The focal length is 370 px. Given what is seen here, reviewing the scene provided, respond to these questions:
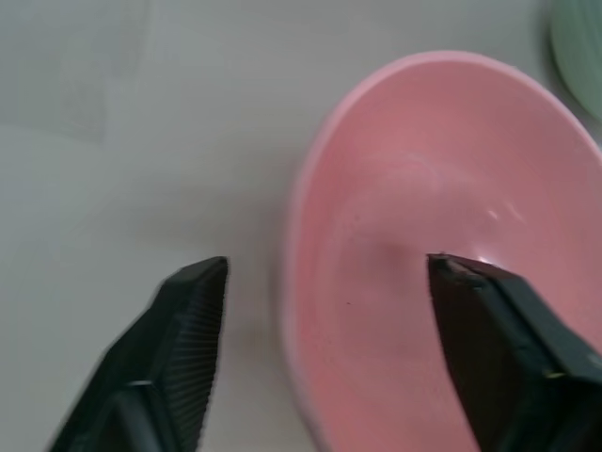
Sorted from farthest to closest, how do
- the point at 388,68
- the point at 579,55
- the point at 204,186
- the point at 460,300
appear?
1. the point at 579,55
2. the point at 204,186
3. the point at 388,68
4. the point at 460,300

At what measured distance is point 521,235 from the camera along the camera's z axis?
0.15 metres

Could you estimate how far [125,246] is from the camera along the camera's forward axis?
119 millimetres

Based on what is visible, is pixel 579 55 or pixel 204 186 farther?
pixel 579 55

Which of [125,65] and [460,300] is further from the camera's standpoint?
[125,65]

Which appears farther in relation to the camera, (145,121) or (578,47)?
(578,47)

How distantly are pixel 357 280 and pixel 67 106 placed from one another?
113 millimetres

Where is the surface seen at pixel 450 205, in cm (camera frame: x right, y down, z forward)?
(6.0, -0.8, 14.5)

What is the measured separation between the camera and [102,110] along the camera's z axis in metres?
0.13

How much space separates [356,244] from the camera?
12.6cm

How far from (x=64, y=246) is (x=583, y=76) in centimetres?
24.0

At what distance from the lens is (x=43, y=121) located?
120mm

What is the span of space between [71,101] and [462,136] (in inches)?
5.38

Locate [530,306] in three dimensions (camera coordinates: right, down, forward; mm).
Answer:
(43, 15, 67)

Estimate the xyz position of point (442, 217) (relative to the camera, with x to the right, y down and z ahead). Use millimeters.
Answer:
(57, -3, 144)

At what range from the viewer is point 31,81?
0.395 feet

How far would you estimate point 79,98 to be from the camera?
125 millimetres

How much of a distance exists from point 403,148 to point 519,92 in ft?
0.13

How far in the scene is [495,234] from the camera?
148 millimetres

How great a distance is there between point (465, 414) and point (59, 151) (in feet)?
0.45

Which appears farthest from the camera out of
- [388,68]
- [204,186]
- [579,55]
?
[579,55]

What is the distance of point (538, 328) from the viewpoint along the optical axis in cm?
6.2
